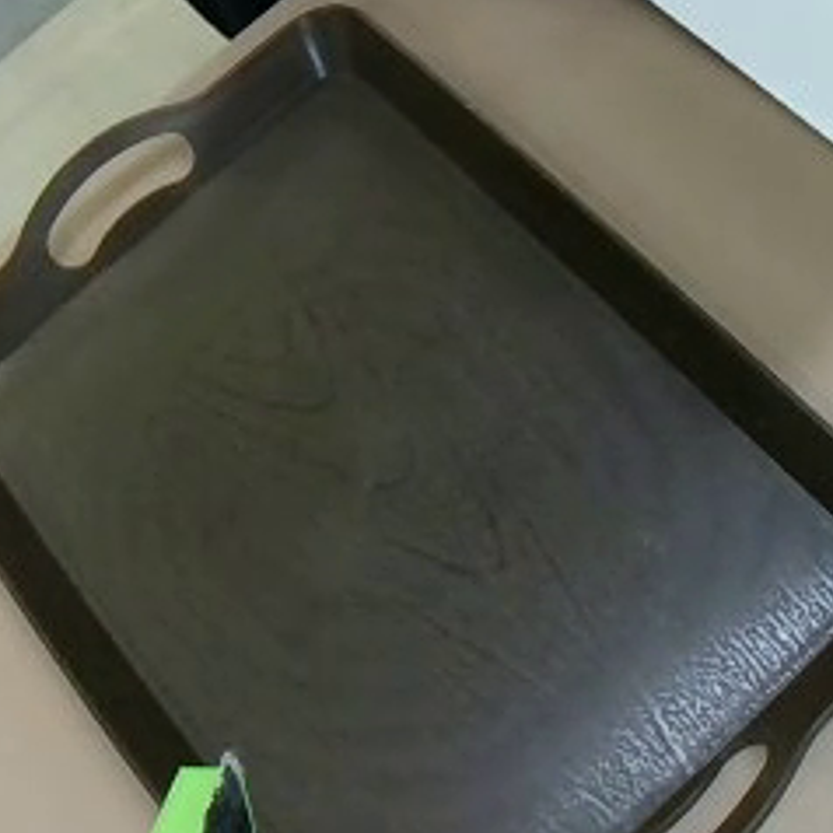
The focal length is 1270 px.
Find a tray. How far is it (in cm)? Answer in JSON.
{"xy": [428, 537], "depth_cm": 50.9}
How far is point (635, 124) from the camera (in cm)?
56.8
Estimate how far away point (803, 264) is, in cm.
53.3
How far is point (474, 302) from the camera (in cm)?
54.3
